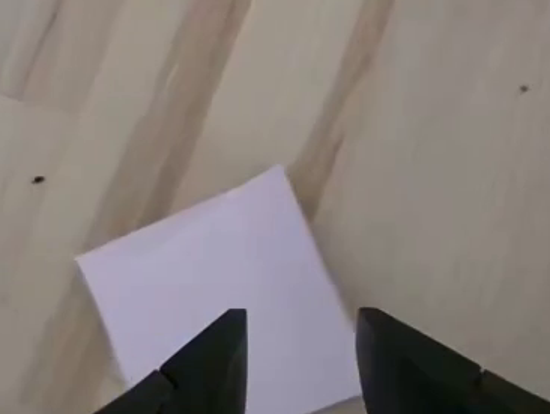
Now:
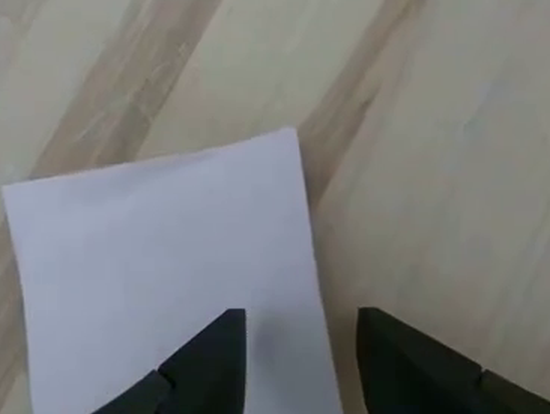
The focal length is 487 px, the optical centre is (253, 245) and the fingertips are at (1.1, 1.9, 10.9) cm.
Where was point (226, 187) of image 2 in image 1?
[241, 219]
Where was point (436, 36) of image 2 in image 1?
[382, 89]
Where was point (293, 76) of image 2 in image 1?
[281, 128]
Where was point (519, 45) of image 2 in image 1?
[440, 90]
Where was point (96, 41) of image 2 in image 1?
[132, 118]
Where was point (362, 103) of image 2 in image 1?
[335, 145]
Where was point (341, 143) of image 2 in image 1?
[323, 176]
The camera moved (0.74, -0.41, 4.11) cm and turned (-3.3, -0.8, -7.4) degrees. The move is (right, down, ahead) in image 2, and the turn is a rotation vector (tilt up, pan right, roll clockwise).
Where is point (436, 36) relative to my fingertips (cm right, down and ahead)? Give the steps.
In image 1: (382, 89)
Lens distortion: small
Without the rotation = (382, 89) rotated by (3.3, 0.8, 7.4) degrees = (413, 76)
Parallax in y = 76 − 36 = 40 px
Pixels from centre = 76 − 245 = -169 px
Depth = (focal length × move down − pixels from centre × move ahead) / parallax = (487 × (-0.41) − (-169) × 4.11) / 40 = (-199.67 − (-694.59)) / 40 = 494.92 / 40 = 12.4 cm
Right of the camera = (x − centre x) × depth / focal length = (436 − 253) × 12.4 / 487 = 4.7 cm
Down from the camera = (y − centre y) × depth / focal length = (36 − 245) × 12.4 / 487 = -5.3 cm
Offset = (right, down, depth) − fingertips = (4.7, -5.3, 12.4) − (1.1, 1.9, 10.9) = (3.6, -7.2, 1.5) cm
Between the fingers? no
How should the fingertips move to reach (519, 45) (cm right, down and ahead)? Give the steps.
In image 1: (440, 90)
Lens distortion: small
Without the rotation = (440, 90) rotated by (3.3, 0.8, 7.4) degrees = (472, 84)
Parallax in x = 472 − 519 = -47 px
Pixels from centre = 472 − 253 = 219 px
Depth = (focal length × move right − pixels from centre × move ahead) / parallax = (487 × 0.74 − 219 × 4.11) / (-47) = (360.38 − 900.09) / (-47) = -539.71 / (-47) = 11.5 cm
Right of the camera = (x − centre x) × depth / focal length = (519 − 253) × 11.5 / 487 = 6.3 cm
Down from the camera = (y − centre y) × depth / focal length = (45 − 245) × 11.5 / 487 = -4.7 cm
Offset = (right, down, depth) − fingertips = (6.3, -4.7, 11.5) − (1.1, 1.9, 10.9) = (5.2, -6.6, 0.6) cm
Between the fingers? no
